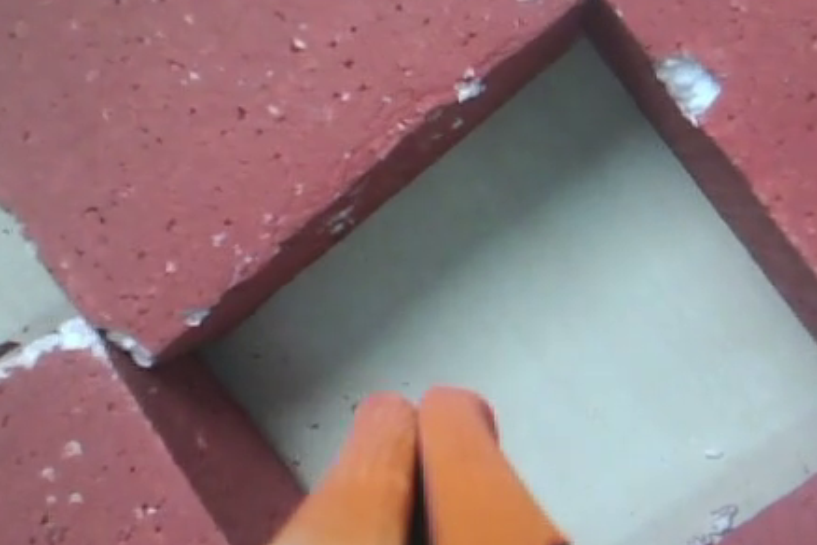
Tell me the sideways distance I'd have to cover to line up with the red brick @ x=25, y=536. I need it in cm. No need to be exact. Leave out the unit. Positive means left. +8
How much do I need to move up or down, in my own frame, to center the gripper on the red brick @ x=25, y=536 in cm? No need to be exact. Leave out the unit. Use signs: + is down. +5
